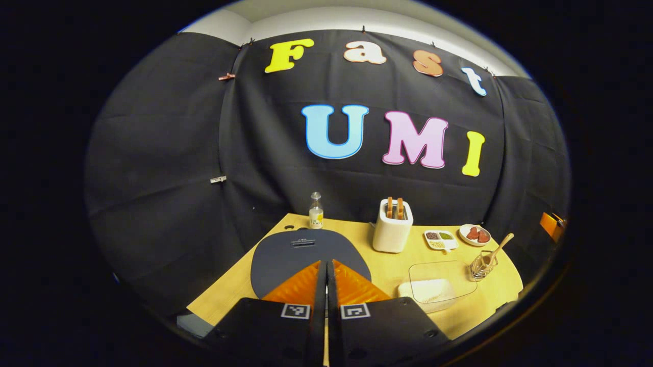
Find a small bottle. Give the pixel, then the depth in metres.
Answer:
(316, 211), 0.700 metres

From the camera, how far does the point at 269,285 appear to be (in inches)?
8.10

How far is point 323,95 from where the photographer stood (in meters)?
0.710

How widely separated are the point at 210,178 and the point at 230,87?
2.207ft

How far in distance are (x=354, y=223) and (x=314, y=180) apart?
0.324 meters

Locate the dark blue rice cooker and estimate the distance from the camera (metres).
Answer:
[306,250], 0.299 metres

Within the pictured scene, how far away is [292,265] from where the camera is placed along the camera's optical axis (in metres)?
0.257

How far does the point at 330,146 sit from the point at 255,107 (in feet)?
1.681

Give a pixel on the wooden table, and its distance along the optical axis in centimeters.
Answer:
(387, 267), 47.3 centimeters

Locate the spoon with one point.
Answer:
(497, 247)

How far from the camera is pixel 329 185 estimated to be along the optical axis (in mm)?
831

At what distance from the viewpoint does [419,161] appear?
0.727 metres

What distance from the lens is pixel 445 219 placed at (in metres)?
0.782

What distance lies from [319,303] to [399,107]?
0.862 metres

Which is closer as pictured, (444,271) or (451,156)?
(444,271)

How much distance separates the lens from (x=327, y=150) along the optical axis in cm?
78.8

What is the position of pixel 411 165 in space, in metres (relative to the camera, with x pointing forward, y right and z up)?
(0.741, 0.427, 0.116)

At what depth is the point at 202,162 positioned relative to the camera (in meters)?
0.689

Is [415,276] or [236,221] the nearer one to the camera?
[415,276]

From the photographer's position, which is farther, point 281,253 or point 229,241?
point 229,241

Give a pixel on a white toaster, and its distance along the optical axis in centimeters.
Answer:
(392, 232), 51.9 centimeters

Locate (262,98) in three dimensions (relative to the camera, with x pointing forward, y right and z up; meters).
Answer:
(0.755, -0.370, 0.573)
